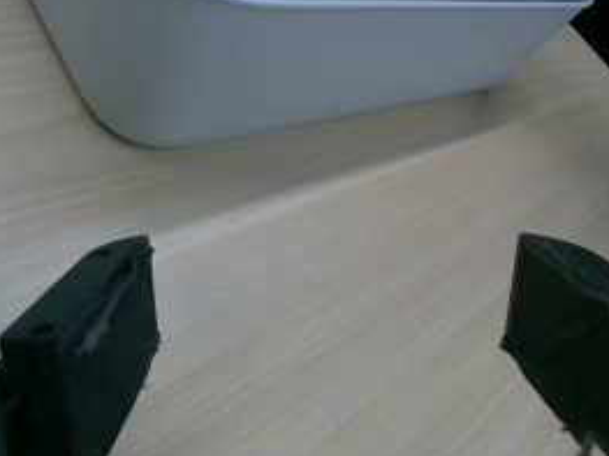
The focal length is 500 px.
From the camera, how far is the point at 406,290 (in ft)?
0.743

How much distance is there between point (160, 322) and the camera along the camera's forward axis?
16.4 centimetres

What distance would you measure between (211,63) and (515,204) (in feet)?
0.716

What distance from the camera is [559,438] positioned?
0.225 meters

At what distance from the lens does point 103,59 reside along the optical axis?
168 mm

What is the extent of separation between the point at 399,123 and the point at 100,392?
24.9 centimetres

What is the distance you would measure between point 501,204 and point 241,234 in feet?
0.576

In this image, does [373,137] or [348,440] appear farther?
[373,137]

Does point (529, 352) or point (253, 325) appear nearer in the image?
point (529, 352)

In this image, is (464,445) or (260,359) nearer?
(260,359)

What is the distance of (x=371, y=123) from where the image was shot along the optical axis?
278mm

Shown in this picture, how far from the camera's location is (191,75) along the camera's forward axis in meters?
0.165

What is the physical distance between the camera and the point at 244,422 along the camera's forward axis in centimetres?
16.1

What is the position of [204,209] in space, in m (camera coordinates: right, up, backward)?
(-0.039, 0.007, -0.196)

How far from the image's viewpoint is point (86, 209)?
172 millimetres

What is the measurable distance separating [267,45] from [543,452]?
201 millimetres

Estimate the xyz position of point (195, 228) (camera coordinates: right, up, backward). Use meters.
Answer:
(-0.041, 0.000, -0.189)

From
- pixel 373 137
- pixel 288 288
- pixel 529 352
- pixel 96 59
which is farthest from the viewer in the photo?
pixel 373 137

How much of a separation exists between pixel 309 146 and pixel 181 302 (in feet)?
0.349

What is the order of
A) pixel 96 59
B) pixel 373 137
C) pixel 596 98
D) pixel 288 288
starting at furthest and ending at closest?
pixel 596 98 > pixel 373 137 > pixel 288 288 > pixel 96 59

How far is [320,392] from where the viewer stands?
180 mm

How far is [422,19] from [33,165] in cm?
15.9

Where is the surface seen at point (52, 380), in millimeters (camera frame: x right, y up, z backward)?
(-32, -20, -63)
